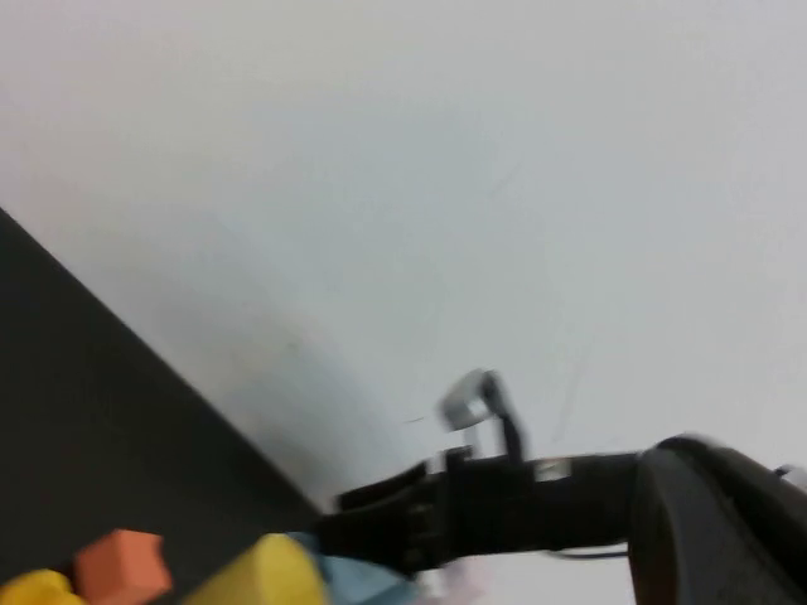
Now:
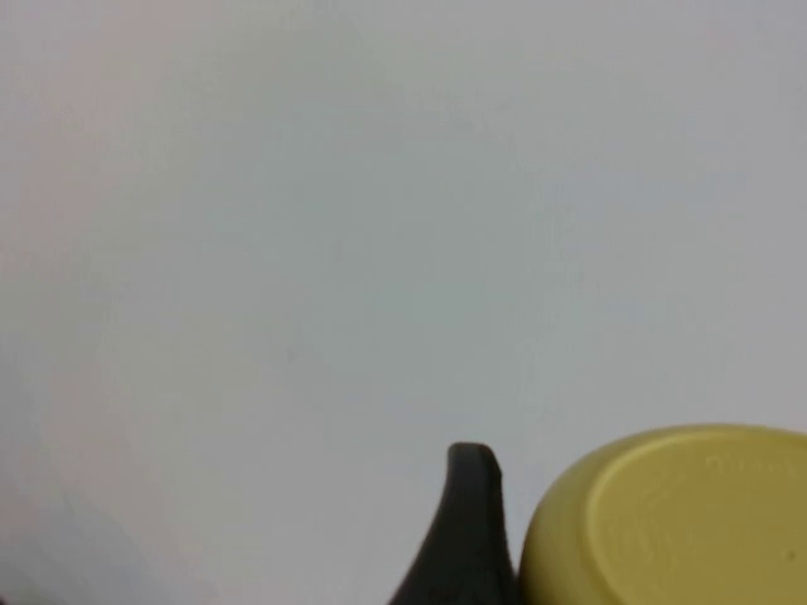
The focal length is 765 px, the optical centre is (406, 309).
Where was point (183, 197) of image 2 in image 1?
[386, 61]
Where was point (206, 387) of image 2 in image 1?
[421, 256]
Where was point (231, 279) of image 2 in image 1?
[438, 143]
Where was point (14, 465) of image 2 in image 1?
[256, 341]
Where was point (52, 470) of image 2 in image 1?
[289, 344]
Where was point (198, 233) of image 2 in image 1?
[403, 99]
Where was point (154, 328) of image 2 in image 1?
[368, 201]
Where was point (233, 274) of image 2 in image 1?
[440, 137]
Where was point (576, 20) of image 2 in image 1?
out of view
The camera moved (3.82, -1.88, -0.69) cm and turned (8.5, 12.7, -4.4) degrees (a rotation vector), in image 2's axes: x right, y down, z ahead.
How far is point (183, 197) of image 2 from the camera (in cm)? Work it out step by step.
Match in image 1: (386, 61)
Lens distortion: small
Corrected for the turn = (386, 61) rotated by (-8.5, -12.7, 4.4) degrees = (231, 169)
Parallax in x = 231 - 183 = 48 px
Pixels from centre = 231 - 406 = -175 px
Depth = (focal length × move right - pixels from centre × move ahead) / parallax = (765 × 3.82 - (-175) × (-0.69)) / 48 = (2922.3 - 120.75) / 48 = 2801.55 / 48 = 58.4 cm
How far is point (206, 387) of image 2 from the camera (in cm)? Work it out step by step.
Match in image 1: (421, 256)
Lens distortion: small
Corrected for the turn = (421, 256) rotated by (-8.5, -12.7, 4.4) degrees = (249, 365)
Parallax in x = 249 - 206 = 43 px
Pixels from centre = 249 - 406 = -157 px
Depth = (focal length × move right - pixels from centre × move ahead) / parallax = (765 × 3.82 - (-157) × (-0.69)) / 43 = (2922.3 - 108.33) / 43 = 2813.97 / 43 = 65.4 cm
